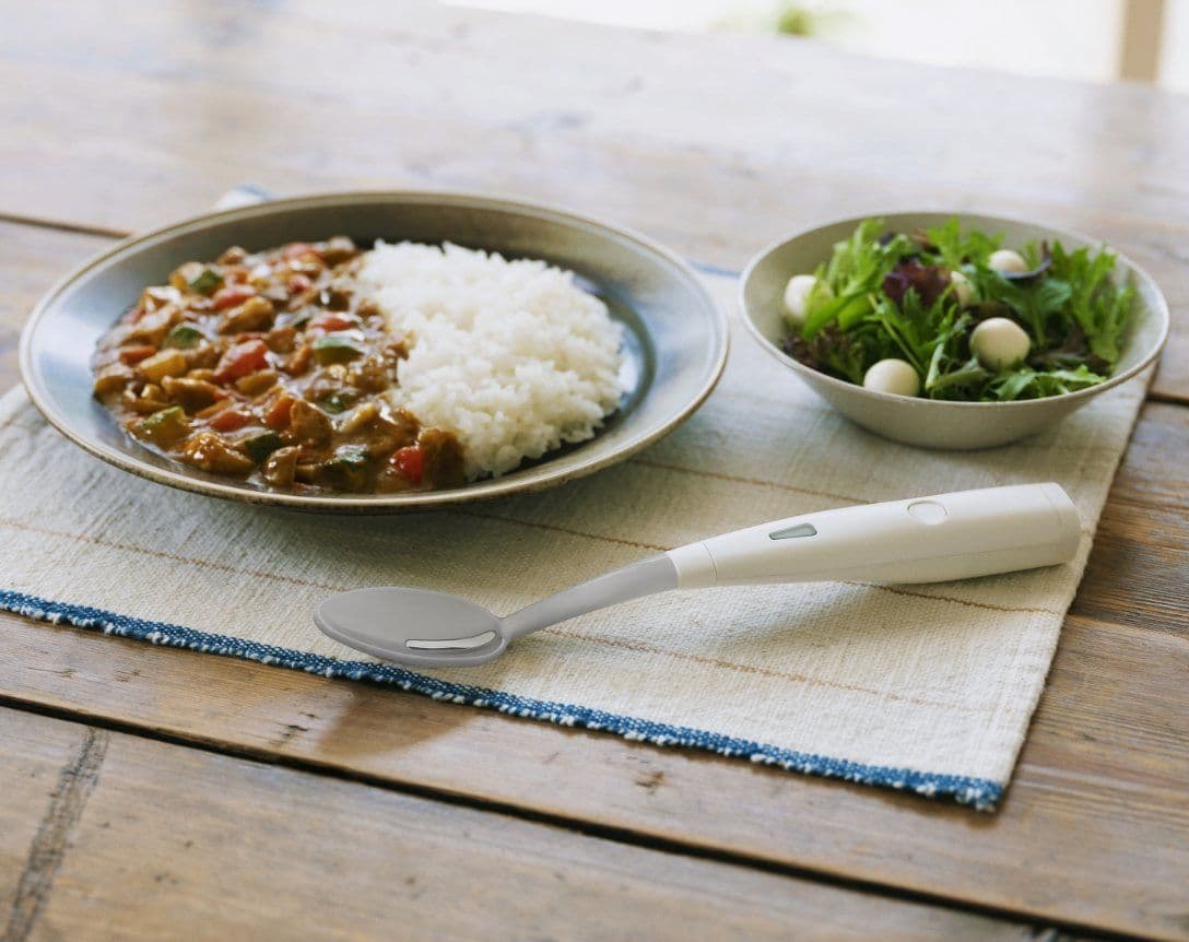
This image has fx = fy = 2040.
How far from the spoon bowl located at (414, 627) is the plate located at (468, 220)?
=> 223 millimeters.
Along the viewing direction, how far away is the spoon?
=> 571 millimeters.
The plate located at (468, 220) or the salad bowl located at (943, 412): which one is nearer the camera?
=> The salad bowl.
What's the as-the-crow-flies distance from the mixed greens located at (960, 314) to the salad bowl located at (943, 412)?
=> 44 millimeters.
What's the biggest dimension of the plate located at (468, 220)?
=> 237 millimeters.
